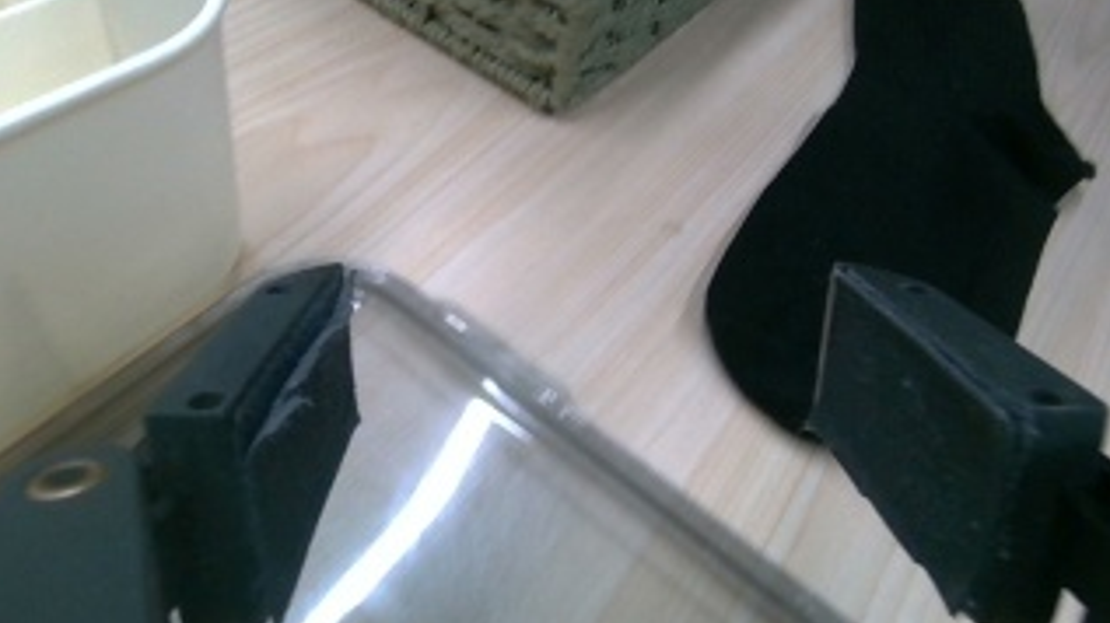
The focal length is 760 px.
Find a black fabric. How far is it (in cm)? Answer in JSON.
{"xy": [933, 169], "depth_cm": 24.7}
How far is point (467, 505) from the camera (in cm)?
16.3
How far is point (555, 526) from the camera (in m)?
0.16
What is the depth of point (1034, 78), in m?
0.29
